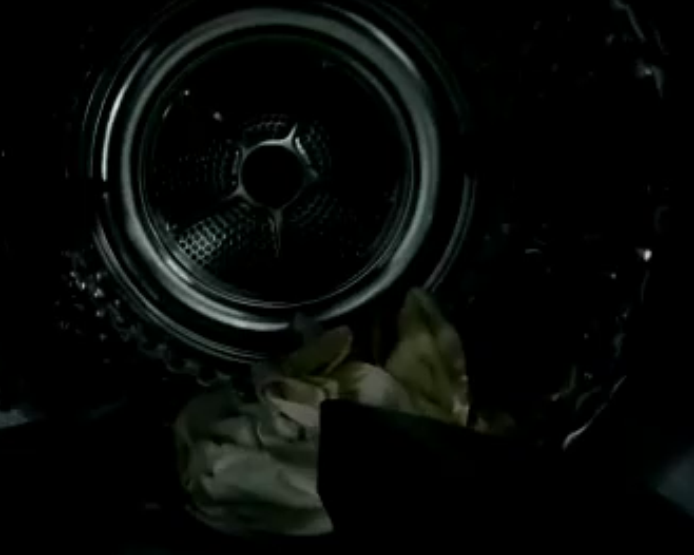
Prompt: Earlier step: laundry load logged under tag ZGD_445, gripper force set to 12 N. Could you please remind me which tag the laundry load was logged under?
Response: ZGD_445

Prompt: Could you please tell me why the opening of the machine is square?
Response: It isn't square; it's round.

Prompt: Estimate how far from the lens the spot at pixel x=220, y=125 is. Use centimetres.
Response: 42.4

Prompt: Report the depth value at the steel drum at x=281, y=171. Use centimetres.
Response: 46.0

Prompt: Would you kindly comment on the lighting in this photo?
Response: The photo is very dark, with much of the scene lost in black shadow.

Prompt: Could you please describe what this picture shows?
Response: It is a dark view of what looks like a front-loading washer or dryer with a round metal drum, with some crumpled pale and yellowish fabric below the opening and a black shape in front of it.

